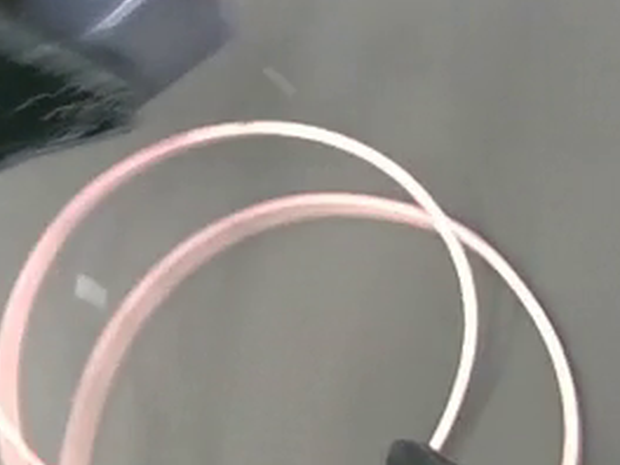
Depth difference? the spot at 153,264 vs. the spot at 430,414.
~5.0cm
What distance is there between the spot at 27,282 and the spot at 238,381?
~9.5cm
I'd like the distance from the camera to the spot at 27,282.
~31.9cm
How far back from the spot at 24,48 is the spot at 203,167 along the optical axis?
~12.6cm
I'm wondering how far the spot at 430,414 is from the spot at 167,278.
~9.6cm
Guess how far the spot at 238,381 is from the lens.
~27.4cm
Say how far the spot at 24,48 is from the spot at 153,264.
~13.3cm
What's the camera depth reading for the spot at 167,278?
~29.4cm
